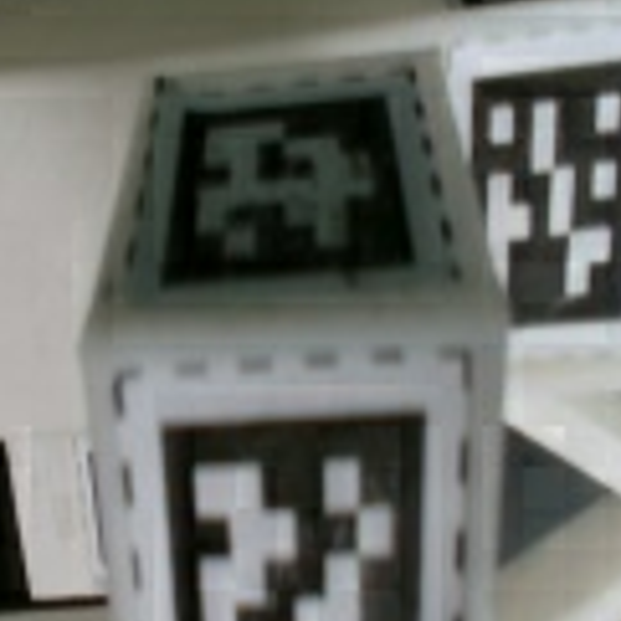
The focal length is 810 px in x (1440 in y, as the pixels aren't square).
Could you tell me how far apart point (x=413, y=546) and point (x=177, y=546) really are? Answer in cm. 1.9
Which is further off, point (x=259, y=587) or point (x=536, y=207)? point (x=536, y=207)
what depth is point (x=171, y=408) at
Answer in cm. 6.0
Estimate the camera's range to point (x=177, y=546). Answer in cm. 6.4
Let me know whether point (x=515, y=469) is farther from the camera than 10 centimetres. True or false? True
